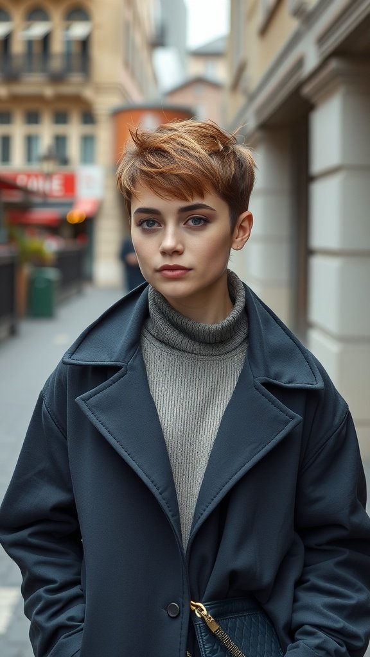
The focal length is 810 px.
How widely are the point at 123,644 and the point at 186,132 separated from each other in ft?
3.37

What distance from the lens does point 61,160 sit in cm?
3112

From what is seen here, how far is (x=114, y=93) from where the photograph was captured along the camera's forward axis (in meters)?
30.9

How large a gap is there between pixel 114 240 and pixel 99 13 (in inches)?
336

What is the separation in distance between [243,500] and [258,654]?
31cm

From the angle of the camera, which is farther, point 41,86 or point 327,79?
point 41,86

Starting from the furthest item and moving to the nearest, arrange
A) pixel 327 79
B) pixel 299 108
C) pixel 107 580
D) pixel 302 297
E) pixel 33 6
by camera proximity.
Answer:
pixel 33 6, pixel 302 297, pixel 299 108, pixel 327 79, pixel 107 580

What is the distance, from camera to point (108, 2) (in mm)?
30469

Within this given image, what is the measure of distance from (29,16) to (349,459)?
105 ft

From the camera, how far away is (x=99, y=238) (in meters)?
30.9

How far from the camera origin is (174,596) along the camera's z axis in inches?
62.9

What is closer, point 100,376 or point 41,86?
point 100,376

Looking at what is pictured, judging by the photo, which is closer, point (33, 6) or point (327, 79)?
point (327, 79)

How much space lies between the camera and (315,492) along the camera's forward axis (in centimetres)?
170

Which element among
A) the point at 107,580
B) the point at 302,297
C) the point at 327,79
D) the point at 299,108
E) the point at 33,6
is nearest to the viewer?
the point at 107,580

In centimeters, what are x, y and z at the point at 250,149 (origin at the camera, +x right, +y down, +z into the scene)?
(14, -40, 181)

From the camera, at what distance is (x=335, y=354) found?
6176 mm

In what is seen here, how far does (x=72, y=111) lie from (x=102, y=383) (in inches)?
1217

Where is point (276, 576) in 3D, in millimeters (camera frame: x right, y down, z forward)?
(192, 520, 1707)

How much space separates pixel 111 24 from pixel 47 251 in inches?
614

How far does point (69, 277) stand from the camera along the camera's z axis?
74.0 feet

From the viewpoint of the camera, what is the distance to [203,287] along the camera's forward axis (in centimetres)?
164

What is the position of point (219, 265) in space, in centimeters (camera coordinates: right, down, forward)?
(7, -13, 164)
